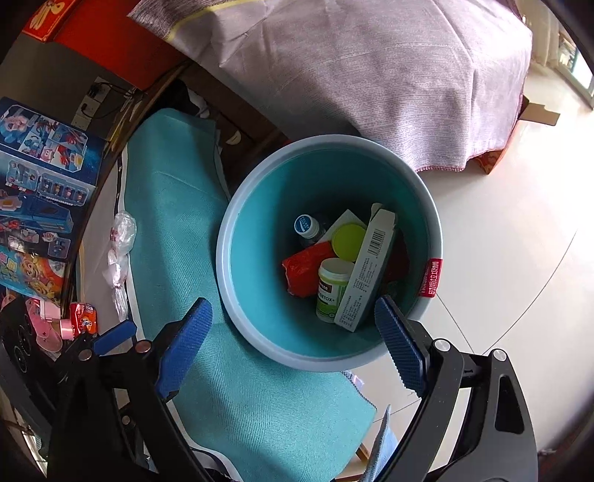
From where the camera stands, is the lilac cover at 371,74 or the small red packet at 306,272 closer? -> The lilac cover.
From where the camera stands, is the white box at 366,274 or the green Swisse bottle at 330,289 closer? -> The white box.
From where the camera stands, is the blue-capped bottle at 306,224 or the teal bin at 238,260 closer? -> The teal bin.
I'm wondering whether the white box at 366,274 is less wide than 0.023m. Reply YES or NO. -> NO.
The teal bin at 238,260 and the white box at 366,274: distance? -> 0.154m.
